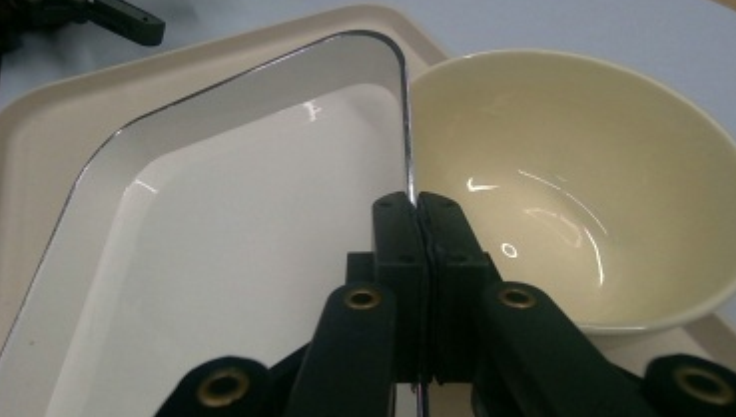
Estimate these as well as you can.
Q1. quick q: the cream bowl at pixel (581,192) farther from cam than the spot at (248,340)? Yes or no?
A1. Yes.

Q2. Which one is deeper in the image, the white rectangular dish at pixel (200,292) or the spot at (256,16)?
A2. The spot at (256,16).

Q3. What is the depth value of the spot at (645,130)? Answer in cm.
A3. Roughly 16.3 cm.

